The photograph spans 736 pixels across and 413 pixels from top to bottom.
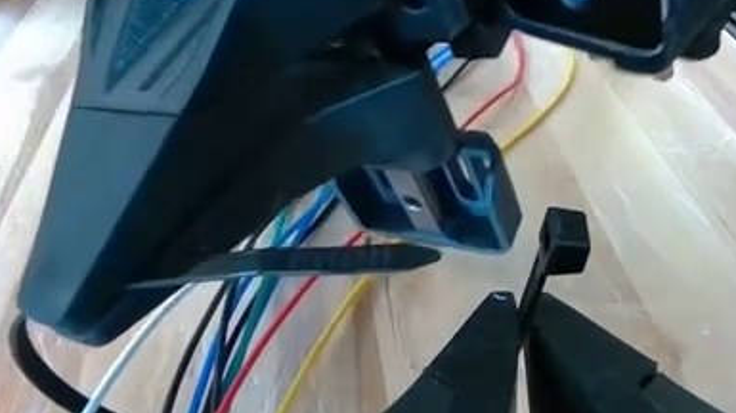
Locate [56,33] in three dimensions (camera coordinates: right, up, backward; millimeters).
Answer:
(-170, 96, -369)

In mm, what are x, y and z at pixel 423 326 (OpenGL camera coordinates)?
(18, -39, -199)

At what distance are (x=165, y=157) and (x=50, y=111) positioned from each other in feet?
0.781

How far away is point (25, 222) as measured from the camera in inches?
9.79

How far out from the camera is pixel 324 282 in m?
0.217

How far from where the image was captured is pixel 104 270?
0.100m

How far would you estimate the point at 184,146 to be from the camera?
0.103 metres

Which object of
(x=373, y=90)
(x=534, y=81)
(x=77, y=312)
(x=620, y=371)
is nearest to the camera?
(x=620, y=371)

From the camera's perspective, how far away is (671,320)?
193 millimetres

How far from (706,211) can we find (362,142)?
0.170 metres

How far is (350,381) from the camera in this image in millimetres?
186

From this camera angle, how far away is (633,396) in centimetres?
6.3

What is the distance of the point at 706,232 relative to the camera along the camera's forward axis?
0.222 m

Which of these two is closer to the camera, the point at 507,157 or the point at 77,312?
the point at 77,312

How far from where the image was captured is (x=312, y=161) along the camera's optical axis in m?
0.124

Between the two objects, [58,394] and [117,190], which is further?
[58,394]

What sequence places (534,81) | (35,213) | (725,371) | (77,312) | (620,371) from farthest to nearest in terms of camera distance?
(534,81) → (35,213) → (725,371) → (77,312) → (620,371)

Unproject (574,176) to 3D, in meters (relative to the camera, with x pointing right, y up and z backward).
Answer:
(0.087, 0.013, -0.252)

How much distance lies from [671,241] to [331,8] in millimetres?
170

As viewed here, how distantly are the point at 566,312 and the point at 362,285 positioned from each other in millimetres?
128

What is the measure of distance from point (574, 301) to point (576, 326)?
12.5 cm

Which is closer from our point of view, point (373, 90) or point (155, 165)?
point (155, 165)

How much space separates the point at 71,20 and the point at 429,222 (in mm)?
293
